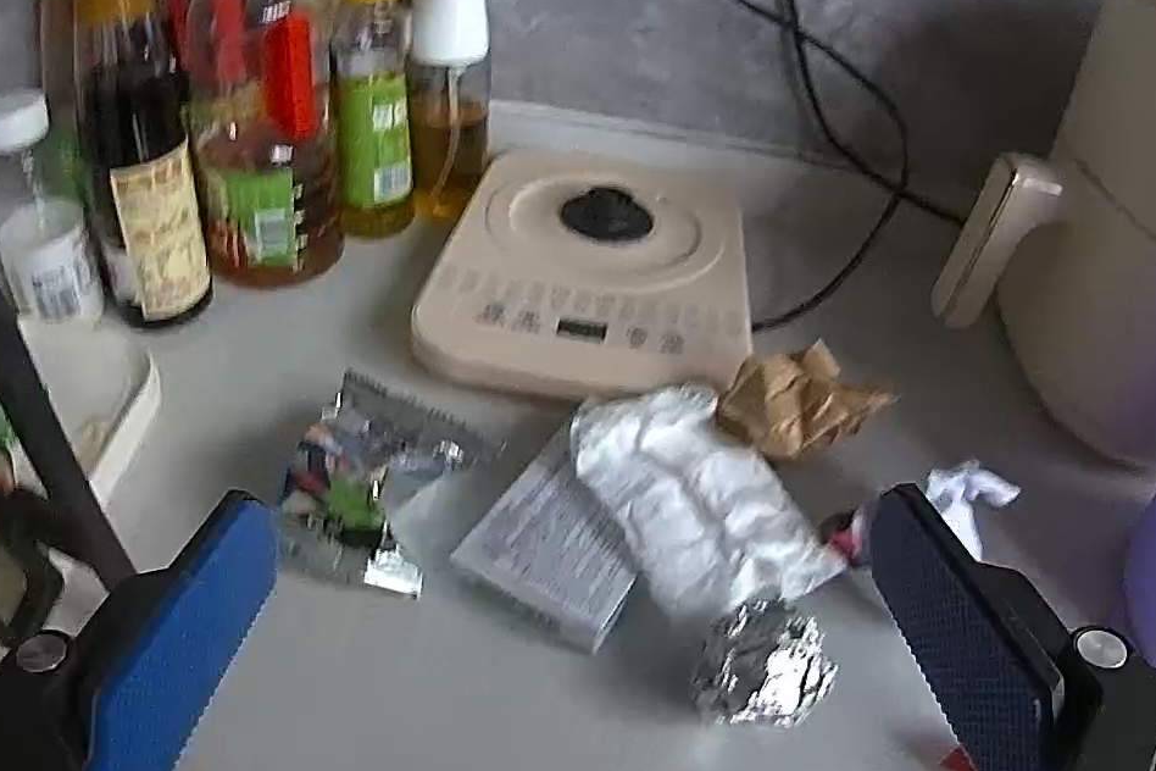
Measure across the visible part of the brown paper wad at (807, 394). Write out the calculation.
Physical size ≈ 5.3 cm
Opposite edges: (764, 457), (834, 357)
Size in the image = √((834 - 764)² + (457 - 357)²) = 122 px
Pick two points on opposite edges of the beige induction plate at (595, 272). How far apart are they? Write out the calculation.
Physical size ≈ 18.9 cm
Opposite edges: (418, 288), (745, 259)
Size in the image = √((745 - 418)² + (288 - 259)²) = 328 px
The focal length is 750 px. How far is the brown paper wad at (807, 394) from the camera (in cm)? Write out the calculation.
Distance = focal length · physical size / size in the image = 750 · 5.3 / 122 = 32.6 cm
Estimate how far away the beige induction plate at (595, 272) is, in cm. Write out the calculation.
Distance = focal length · physical size / size in the image = 750 · 18.9 / 328 = 43.2 cm
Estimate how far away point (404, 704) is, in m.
0.233
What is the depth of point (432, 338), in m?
0.355
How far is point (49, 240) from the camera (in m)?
0.329
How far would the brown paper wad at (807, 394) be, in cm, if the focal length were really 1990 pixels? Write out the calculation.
Distance = focal length · physical size / size in the image = 1990 · 5.3 / 122 = 86.5 cm
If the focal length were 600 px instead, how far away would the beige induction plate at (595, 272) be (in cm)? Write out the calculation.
Distance = focal length · physical size / size in the image = 600 · 18.9 / 328 = 34.6 cm
